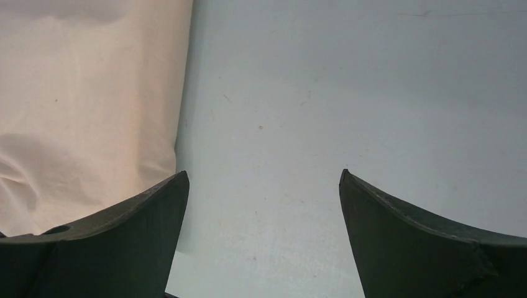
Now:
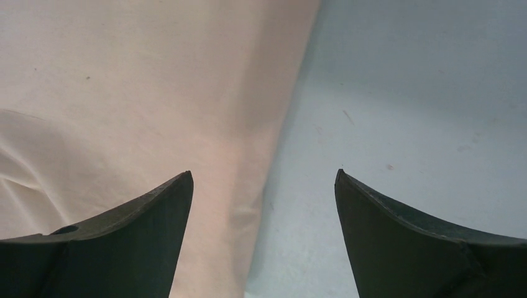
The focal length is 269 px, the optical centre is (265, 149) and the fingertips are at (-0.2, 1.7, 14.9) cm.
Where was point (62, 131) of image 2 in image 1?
[41, 139]
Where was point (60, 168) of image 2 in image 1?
[38, 163]
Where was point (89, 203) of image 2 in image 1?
[54, 181]
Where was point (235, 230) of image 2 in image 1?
[146, 178]
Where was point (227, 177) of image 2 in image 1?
[133, 138]
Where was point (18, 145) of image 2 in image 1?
[12, 154]
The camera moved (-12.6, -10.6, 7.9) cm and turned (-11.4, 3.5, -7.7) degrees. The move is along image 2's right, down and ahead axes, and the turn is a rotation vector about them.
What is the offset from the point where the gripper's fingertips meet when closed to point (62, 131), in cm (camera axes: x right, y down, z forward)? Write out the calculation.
Match in image 1: (41, 139)
Lens distortion: small
With the camera's turn undone = (41, 139) rotated by (11.4, -3.5, 7.7) degrees = (9, 48)
Parallax in y = 48 − 131 = -83 px
Pixels from centre = 48 − 149 = -101 px
Depth = (focal length × move down − pixels from centre × move ahead) ÷ parallax = (269 × (-10.6) − (-101) × 7.9) ÷ (-83) = (-2851.4 − (-797.9)) ÷ (-83) = -2053.5 ÷ (-83) = 24.7 cm
Right of the camera ≈ -18.9 cm
Down from the camera ≈ -1.7 cm
Offset = (right, down, depth) − fingertips = (-18.9, -1.7, 24.7) − (-0.2, 1.7, 14.9) = (-18.7, -3.4, 9.8) cm
If I closed now, would that point be between the fingertips? no
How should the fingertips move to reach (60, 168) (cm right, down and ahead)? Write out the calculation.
Match in image 1: (38, 163)
Lens distortion: small
With the camera's turn undone = (38, 163) rotated by (11.4, -3.5, 7.7) degrees = (7, 74)
Parallax in y = 74 − 168 = -94 px
Pixels from centre = 74 − 149 = -75 px
Depth = (focal length × move down − pixels from centre × move ahead) ÷ parallax = (269 × (-10.6) − (-75) × 7.9) ÷ (-94) = (-2851.4 − (-592.5)) ÷ (-94) = -2258.9 ÷ (-94) = 24.0 cm
Right of the camera ≈ -18.6 cm
Down from the camera ≈ 1.8 cm
Offset = (right, down, depth) − fingertips = (-18.6, 1.8, 24.0) − (-0.2, 1.7, 14.9) = (-18.4, 0.1, 9.1) cm
If I closed now, would that point be between the fingertips? no
